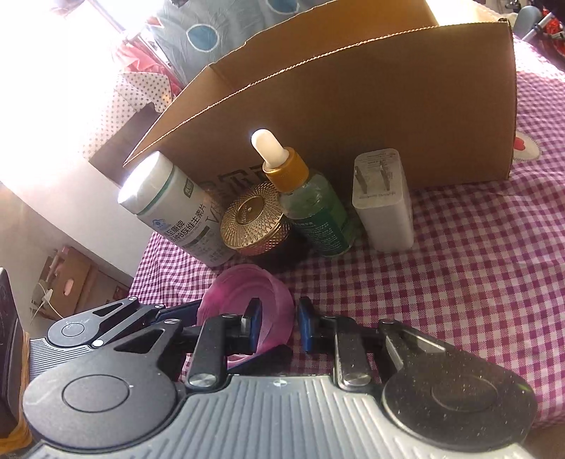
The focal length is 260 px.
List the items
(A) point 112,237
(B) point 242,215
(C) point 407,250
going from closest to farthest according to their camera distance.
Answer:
(C) point 407,250 → (B) point 242,215 → (A) point 112,237

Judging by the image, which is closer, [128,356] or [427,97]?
[128,356]

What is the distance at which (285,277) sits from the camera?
18.4cm

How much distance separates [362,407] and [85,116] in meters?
1.22

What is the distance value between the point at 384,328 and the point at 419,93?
0.11m

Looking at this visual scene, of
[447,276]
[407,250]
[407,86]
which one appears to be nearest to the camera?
[407,86]

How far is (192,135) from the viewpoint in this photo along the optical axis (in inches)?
6.31

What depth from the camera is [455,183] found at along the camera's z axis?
14.3 cm

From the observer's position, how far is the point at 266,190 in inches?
6.91

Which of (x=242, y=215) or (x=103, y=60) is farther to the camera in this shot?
(x=103, y=60)

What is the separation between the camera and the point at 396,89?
0.10 meters

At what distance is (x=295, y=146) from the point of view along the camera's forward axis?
153mm

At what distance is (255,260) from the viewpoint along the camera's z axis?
0.17m

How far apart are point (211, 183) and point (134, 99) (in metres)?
1.11

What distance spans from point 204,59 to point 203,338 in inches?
68.33

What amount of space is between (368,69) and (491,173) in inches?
4.14

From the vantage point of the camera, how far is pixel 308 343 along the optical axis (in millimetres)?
93

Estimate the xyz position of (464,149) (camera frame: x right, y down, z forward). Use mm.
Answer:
(106, -52, 118)

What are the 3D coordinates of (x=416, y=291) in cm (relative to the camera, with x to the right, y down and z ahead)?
(7.5, 2.8, 13.0)

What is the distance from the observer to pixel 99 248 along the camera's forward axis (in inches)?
30.73

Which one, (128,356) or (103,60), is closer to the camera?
(128,356)

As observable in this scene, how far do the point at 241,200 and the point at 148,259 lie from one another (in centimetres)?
19.6

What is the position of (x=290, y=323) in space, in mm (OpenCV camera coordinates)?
(5, 44, 137)
